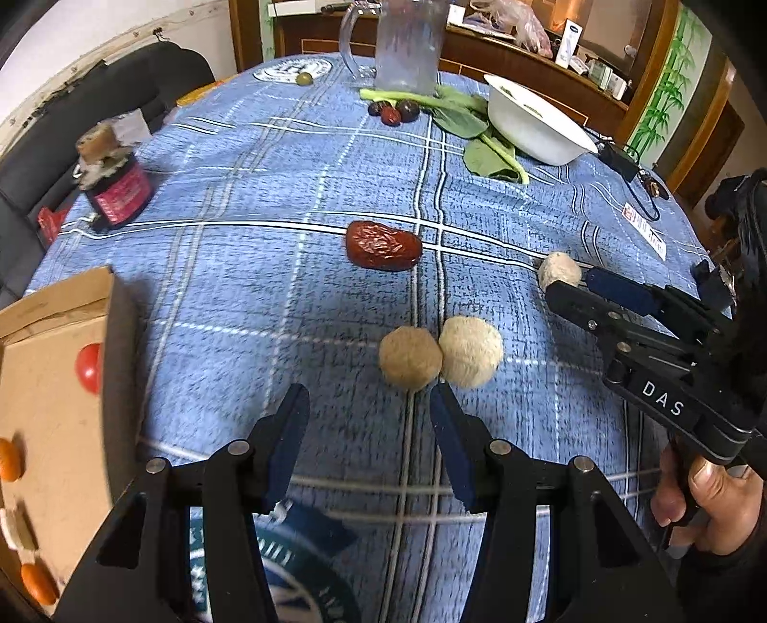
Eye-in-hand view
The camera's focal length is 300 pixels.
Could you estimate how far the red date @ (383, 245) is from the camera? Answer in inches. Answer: Roughly 6.1 in.
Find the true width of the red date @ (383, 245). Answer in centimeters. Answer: Around 2.5 cm across.
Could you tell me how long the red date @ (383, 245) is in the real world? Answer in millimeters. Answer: It measures roughly 42 mm.
